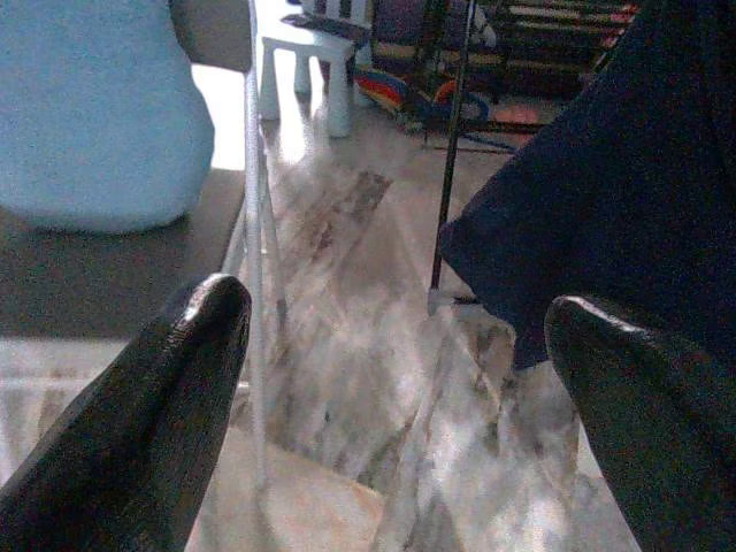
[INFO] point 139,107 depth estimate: 533 millimeters.
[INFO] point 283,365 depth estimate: 956 millimeters.
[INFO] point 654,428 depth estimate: 70 millimeters.
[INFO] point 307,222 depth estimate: 1255 millimeters.
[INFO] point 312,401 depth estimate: 906 millimeters.
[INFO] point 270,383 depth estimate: 925 millimeters.
